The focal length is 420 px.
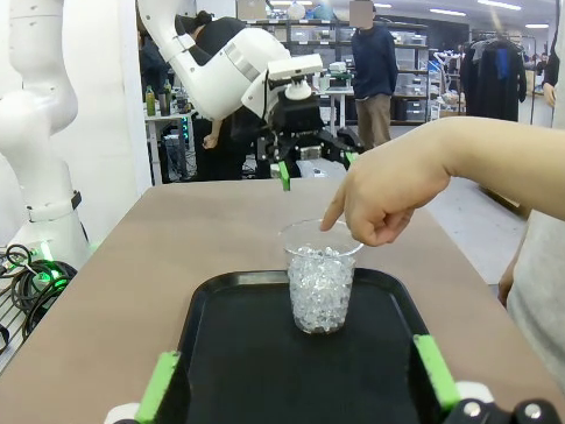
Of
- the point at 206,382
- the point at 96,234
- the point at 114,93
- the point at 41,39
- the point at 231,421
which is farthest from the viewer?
the point at 96,234

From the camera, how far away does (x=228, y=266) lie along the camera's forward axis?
58.7cm

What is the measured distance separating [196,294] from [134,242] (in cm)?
24.3

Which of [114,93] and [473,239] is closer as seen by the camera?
[114,93]

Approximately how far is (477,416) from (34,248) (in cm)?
84.7

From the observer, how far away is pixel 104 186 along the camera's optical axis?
6.106 ft

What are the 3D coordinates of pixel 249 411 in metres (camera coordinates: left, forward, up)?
(0.026, 0.334, -0.170)

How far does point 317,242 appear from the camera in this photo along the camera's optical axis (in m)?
0.442

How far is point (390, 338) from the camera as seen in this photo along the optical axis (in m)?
0.417

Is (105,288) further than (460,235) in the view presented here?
No

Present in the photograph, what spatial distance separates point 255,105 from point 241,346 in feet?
1.162

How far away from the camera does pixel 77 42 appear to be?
1.598m

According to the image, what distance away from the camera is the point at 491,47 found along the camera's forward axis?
134.95 inches

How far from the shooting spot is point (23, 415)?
315mm

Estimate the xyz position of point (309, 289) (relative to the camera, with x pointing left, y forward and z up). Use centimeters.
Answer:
(-2.6, 40.3, -7.4)

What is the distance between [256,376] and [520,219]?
117.26 inches

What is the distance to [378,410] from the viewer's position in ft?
1.075

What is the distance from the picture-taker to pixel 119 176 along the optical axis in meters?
1.853

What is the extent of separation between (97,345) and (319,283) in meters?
0.251

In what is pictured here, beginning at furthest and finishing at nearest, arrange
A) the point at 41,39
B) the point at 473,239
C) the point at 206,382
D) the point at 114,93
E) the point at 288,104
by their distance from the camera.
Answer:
the point at 473,239, the point at 114,93, the point at 41,39, the point at 288,104, the point at 206,382

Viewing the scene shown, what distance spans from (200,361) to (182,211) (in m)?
0.451

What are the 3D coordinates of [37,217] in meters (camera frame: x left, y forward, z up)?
(0.480, 0.741, -0.008)

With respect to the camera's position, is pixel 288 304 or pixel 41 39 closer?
pixel 288 304
